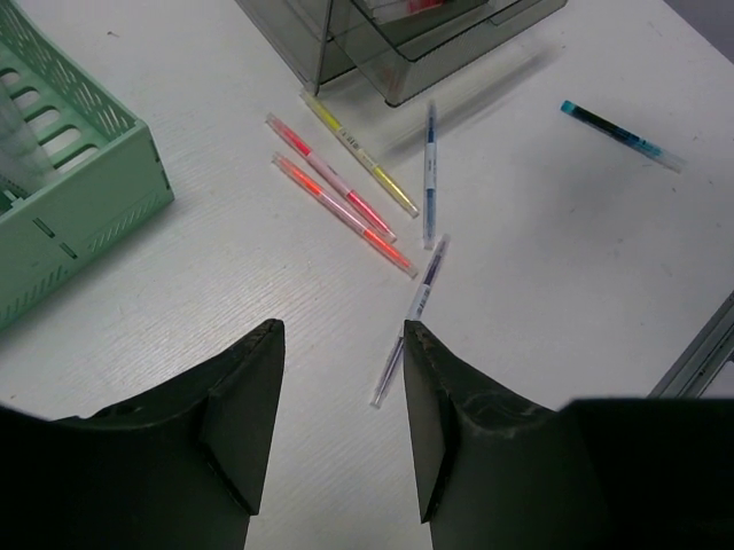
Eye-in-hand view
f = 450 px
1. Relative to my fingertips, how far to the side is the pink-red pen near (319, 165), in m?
0.029 m to the left, approximately.
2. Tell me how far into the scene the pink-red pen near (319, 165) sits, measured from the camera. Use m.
Its depth is about 0.381 m.
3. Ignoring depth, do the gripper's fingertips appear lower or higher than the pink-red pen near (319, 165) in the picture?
The gripper's fingertips are lower in the picture.
